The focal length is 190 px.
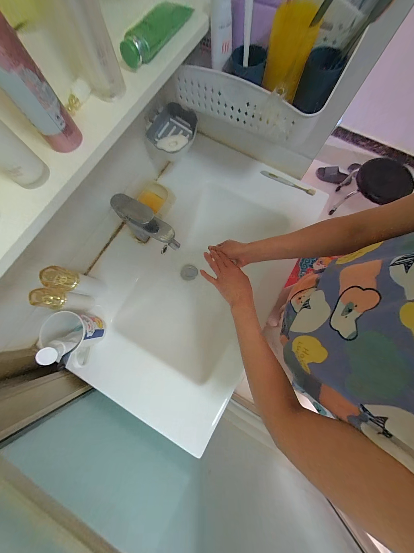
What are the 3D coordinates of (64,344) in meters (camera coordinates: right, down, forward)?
(-0.278, 0.131, 0.372)

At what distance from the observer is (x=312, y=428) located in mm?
246

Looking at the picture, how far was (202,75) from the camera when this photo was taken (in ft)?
1.225

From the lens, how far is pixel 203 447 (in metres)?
0.454

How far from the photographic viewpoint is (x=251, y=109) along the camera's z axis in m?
0.382

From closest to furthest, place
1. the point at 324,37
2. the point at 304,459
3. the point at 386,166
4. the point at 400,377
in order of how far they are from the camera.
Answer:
the point at 400,377 → the point at 304,459 → the point at 324,37 → the point at 386,166

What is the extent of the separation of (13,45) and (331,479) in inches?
20.42

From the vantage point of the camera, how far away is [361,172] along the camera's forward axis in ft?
4.273

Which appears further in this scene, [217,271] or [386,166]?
[386,166]

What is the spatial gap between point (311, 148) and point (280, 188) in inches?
5.12

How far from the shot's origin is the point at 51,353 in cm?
34.2

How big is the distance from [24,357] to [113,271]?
285 millimetres

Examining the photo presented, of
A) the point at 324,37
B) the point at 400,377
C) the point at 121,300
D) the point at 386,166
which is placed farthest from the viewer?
the point at 386,166

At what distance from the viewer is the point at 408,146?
1.287 meters

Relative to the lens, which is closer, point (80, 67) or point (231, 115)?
point (80, 67)

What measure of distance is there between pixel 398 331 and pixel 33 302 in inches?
22.22

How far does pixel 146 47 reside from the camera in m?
0.275

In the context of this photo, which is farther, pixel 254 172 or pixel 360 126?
pixel 360 126

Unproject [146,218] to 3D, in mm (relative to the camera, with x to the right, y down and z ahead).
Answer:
(-137, -132, 434)

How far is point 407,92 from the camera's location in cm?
103.3

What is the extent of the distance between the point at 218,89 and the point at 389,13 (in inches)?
10.69

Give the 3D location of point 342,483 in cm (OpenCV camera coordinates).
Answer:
(13.7, 20.9, 19.4)

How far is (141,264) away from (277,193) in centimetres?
50.7
